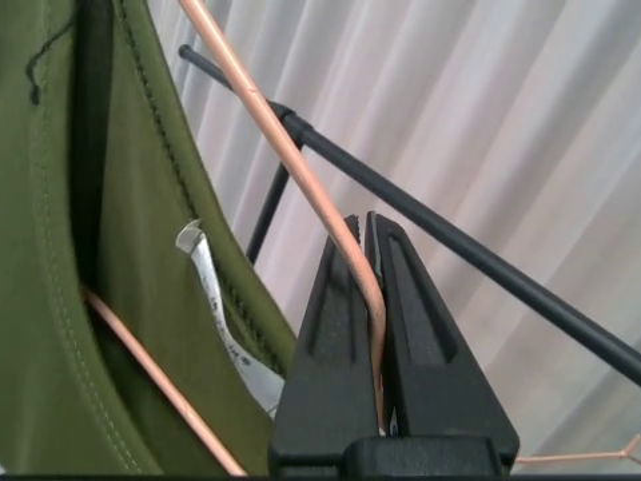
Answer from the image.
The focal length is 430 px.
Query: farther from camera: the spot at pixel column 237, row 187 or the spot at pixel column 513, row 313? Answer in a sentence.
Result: The spot at pixel column 237, row 187, it's more distant.
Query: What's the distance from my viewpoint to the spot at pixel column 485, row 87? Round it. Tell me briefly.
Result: Around 105 cm.
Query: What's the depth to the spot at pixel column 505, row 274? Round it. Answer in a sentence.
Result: I'd say 39 cm.
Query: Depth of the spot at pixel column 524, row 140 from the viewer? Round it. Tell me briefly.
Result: Maybe 99 cm.
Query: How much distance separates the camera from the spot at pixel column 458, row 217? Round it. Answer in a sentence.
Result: Its depth is about 112 cm.
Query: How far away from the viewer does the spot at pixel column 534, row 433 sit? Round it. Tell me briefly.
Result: Roughly 103 cm.
